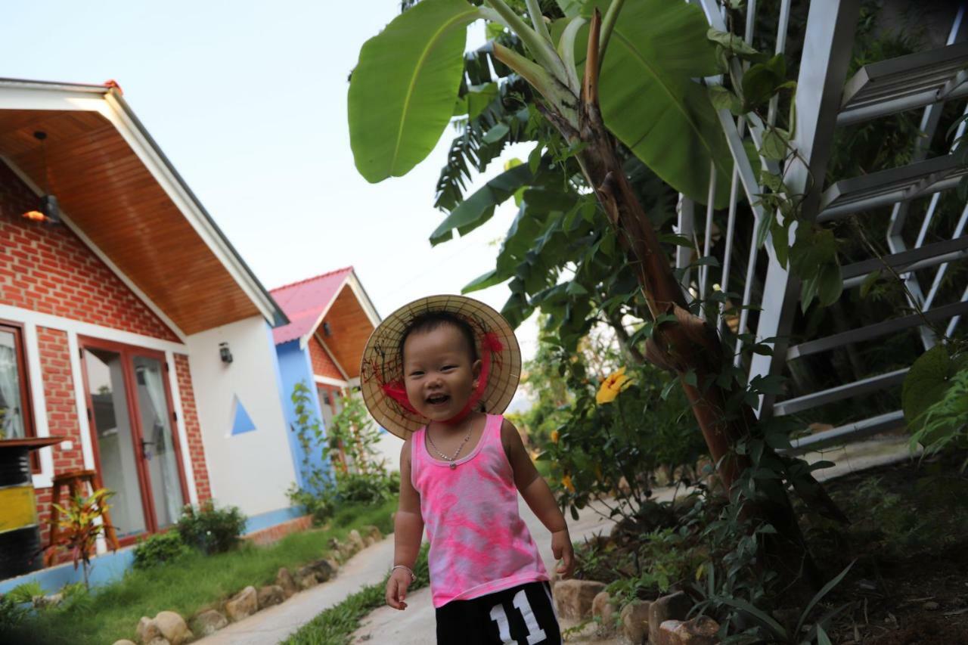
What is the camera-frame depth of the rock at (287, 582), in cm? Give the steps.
Edges: (279, 570), (297, 591)
True span parallel to the image plane: about 20.5 cm
Apparent span = sqrt((297 - 279)^2 + (591 - 570)^2) = 28 px
Focal length: about 750 px
Depth = focal length * true span / apparent span = 750 * 20.5 / 28 = 549.1 cm
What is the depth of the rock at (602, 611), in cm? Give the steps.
Edges: (605, 590), (603, 632)
True span parallel to the image plane: about 14.7 cm
Apparent span = sqrt((605 - 603)^2 + (632 - 590)^2) = 42 px
Depth = focal length * true span / apparent span = 750 * 14.7 / 42 = 262.5 cm
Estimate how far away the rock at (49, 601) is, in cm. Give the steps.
Edges: (32, 604), (63, 599)
True span parallel to the image plane: about 19.1 cm
Apparent span = sqrt((63 - 32)^2 + (604 - 599)^2) = 31 px
Depth = focal length * true span / apparent span = 750 * 19.1 / 31 = 462.1 cm
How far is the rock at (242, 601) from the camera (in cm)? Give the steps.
Edges: (227, 615), (257, 593)
True span parallel to the image plane: about 24.1 cm
Apparent span = sqrt((257 - 227)^2 + (615 - 593)^2) = 37 px
Depth = focal length * true span / apparent span = 750 * 24.1 / 37 = 488.5 cm
